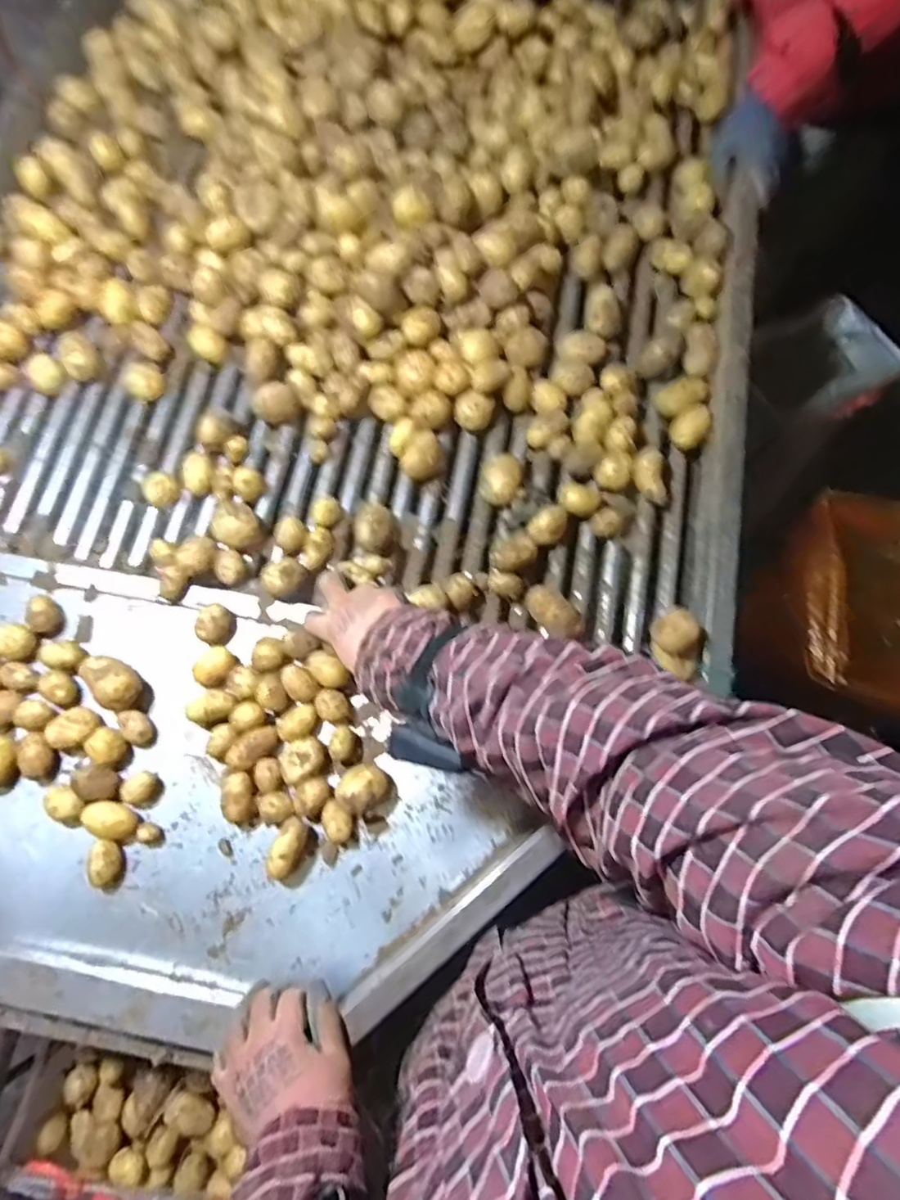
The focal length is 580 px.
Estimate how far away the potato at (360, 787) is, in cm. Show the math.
Edges: (381, 770), (345, 807)
True size ≈ 5.1 cm
Apparent size = √((381 - 345)² + (807 - 770)²) = 52 px
Depth = focal length · true size / apparent size = 580 · 5.1 / 52 = 56.9 cm
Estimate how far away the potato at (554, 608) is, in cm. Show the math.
Edges: (527, 591), (579, 637)
True size ≈ 7.2 cm
Apparent size = √((579 - 527)² + (637 - 591)²) = 69 px
Depth = focal length · true size / apparent size = 580 · 7.2 / 69 = 60.5 cm
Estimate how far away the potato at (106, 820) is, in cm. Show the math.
Edges: (80, 822), (140, 822)
True size ≈ 5.8 cm
Apparent size = 140 - 80 = 60 px
Depth = focal length · true size / apparent size = 580 · 5.8 / 60 = 56.1 cm
